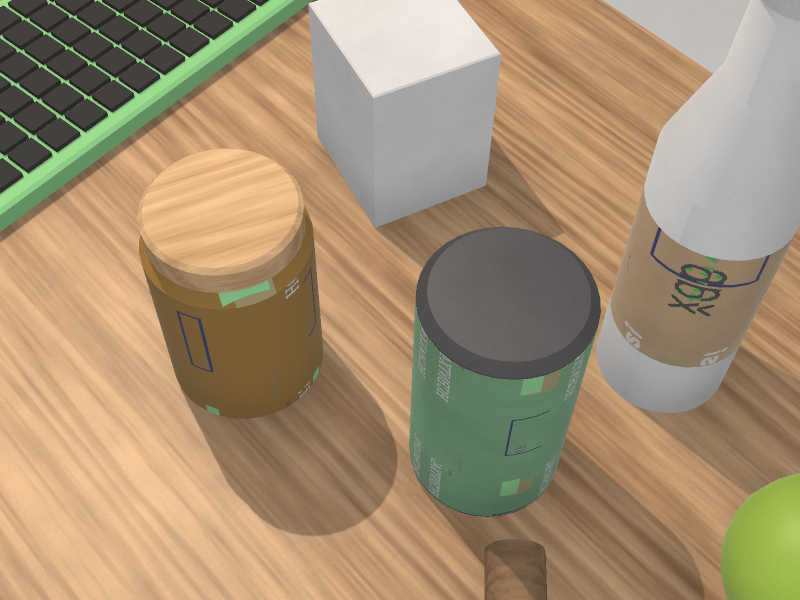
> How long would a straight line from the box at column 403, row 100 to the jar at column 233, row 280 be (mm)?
approx 136 millimeters
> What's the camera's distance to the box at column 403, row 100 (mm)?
The camera is 487 millimeters from the box at column 403, row 100.
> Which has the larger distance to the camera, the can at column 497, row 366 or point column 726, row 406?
Point column 726, row 406 is the farther one.
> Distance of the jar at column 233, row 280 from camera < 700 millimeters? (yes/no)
yes
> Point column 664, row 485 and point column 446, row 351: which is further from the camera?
Point column 664, row 485, I'd say.
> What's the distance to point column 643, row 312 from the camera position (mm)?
Its depth is about 444 millimeters.
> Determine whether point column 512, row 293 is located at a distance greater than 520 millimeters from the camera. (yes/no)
no
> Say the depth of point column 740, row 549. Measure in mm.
About 403 millimeters.
